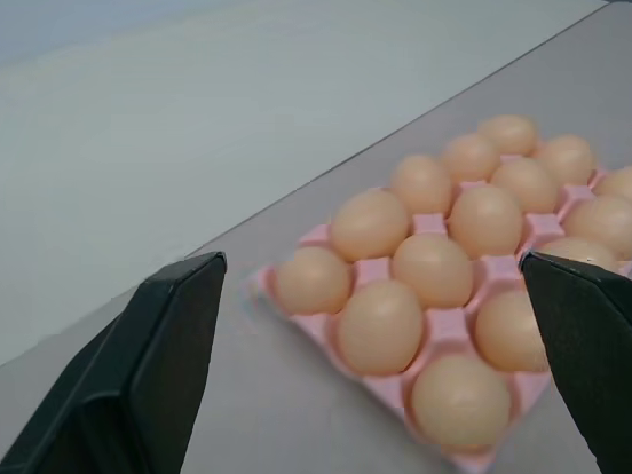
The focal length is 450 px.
real distance the surface at <449, 164> to the surface at <560, 165>	7.1 centimeters
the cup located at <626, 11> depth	can't see any cup
the surface at <547, 326> range from camera	9.3 centimeters
